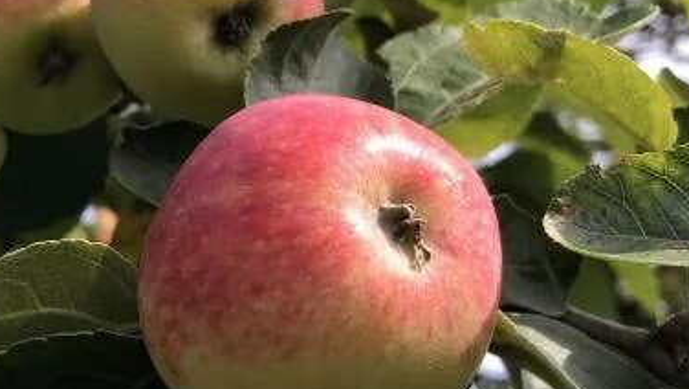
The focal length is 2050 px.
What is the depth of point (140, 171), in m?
0.44
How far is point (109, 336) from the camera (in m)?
0.40
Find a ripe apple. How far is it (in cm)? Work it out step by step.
Position in the image: (319, 276)
Edge pixels: (169, 386), (470, 166)
Span in pixels = √((470 − 169)² + (386 − 166)²) = 373 px
Real span ≈ 6.7 cm
Distance from the camera = focal length × real span ÷ span in pixels = 2050 × 6.7 ÷ 373 = 36.8 cm
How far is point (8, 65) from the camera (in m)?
0.49
